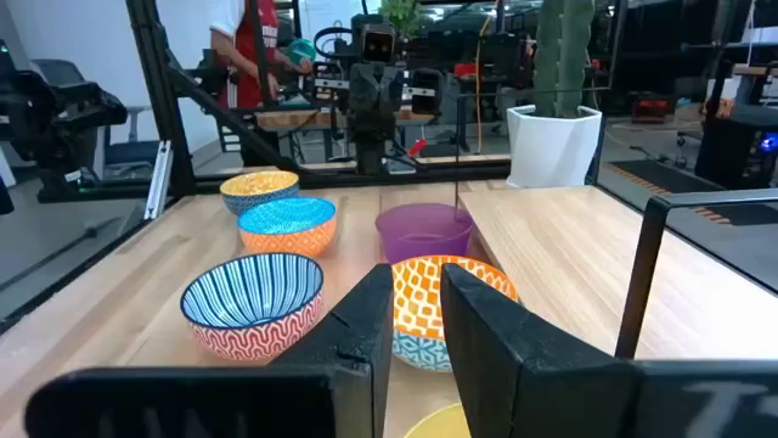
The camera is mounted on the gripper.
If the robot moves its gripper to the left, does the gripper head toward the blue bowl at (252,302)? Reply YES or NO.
YES
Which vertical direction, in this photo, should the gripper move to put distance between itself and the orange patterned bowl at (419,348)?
up
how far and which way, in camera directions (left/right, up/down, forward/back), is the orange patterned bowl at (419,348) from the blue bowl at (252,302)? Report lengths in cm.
right by 15.4cm, down by 1.0cm and back by 10.5cm
